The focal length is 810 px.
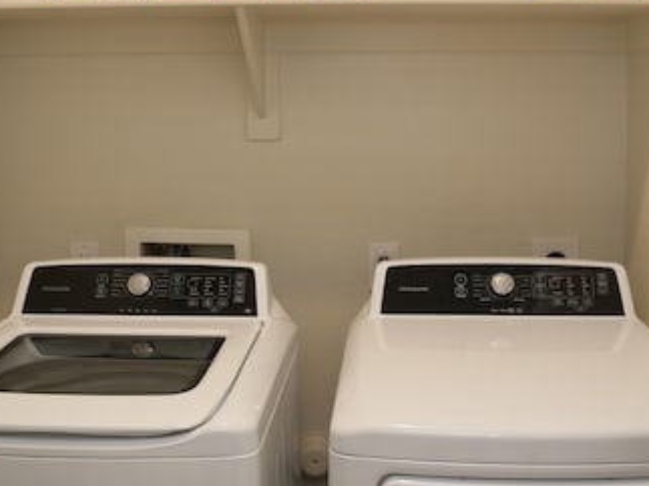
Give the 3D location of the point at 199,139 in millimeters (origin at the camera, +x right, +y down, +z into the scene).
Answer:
(-326, -273, 2130)

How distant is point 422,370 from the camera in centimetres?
149

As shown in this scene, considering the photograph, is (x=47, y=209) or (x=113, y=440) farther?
(x=47, y=209)

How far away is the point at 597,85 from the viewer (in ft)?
6.64

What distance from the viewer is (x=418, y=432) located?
1277 millimetres

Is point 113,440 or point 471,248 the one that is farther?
point 471,248

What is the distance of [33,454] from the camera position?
136 cm

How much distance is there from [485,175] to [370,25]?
19.2 inches

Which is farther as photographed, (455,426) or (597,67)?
(597,67)

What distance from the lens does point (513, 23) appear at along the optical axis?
79.2 inches

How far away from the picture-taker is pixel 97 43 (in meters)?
2.11

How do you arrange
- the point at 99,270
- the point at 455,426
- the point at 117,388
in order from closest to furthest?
the point at 455,426 → the point at 117,388 → the point at 99,270

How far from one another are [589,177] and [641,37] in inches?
14.9

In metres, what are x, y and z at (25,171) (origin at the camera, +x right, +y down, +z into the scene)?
(-0.79, -0.19, 2.18)

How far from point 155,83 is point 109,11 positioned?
0.31 m

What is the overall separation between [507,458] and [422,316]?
0.57 meters

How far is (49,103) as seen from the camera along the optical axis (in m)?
2.15

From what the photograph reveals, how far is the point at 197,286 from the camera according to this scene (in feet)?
6.09

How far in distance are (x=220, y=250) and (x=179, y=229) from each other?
118 mm

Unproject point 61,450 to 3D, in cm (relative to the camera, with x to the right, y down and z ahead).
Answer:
(-42, 33, 135)

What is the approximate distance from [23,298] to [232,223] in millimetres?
545

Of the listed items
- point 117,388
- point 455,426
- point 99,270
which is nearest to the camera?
point 455,426

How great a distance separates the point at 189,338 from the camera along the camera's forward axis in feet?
5.66
